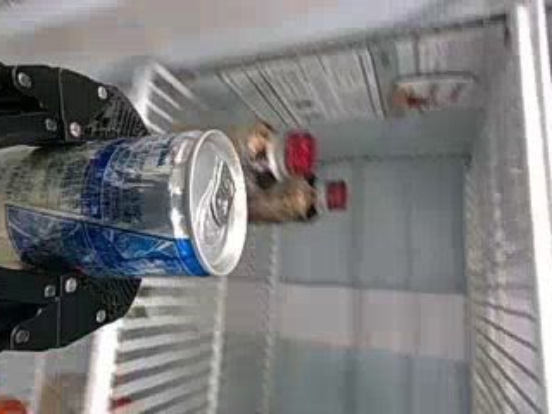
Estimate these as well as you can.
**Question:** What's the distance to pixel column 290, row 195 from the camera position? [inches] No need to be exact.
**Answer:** about 17 inches

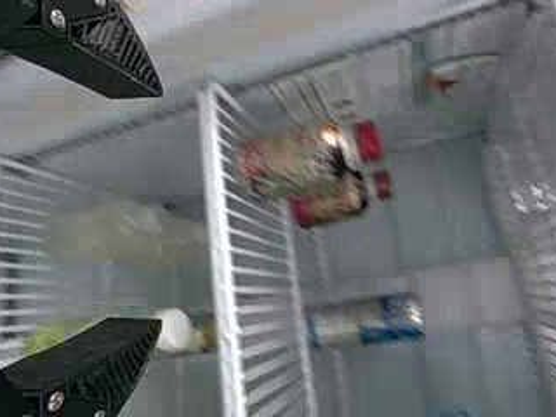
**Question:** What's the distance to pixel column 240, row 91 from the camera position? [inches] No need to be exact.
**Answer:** about 15 inches

